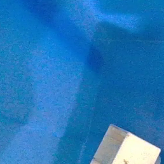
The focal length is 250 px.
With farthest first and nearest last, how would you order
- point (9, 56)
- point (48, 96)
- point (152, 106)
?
1. point (152, 106)
2. point (48, 96)
3. point (9, 56)

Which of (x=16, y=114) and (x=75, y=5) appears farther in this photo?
(x=75, y=5)

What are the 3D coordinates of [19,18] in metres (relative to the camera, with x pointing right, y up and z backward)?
(-0.026, 0.026, -0.103)

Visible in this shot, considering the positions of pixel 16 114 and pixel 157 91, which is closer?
pixel 16 114

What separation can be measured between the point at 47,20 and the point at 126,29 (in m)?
0.061

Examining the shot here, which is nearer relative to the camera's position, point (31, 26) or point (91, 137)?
point (31, 26)

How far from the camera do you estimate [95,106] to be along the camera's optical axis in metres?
0.165

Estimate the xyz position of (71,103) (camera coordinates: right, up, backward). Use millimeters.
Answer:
(-6, -13, -145)

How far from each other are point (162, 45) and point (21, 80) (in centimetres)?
9.7

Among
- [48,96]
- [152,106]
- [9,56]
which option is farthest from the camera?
[152,106]

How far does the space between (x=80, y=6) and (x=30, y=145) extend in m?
0.078

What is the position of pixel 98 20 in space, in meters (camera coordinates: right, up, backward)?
(0.010, 0.038, -0.155)

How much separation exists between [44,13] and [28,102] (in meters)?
0.041

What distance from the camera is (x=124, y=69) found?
6.54 inches

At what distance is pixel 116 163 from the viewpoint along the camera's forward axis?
0.375 feet

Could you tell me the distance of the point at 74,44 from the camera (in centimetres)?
13.9

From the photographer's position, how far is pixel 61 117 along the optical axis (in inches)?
5.44

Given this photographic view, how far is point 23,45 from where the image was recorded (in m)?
0.107

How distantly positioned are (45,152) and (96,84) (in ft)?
0.196

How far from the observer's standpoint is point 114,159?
0.375 ft

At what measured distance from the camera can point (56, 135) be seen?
136mm

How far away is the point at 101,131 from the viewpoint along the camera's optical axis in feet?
0.522
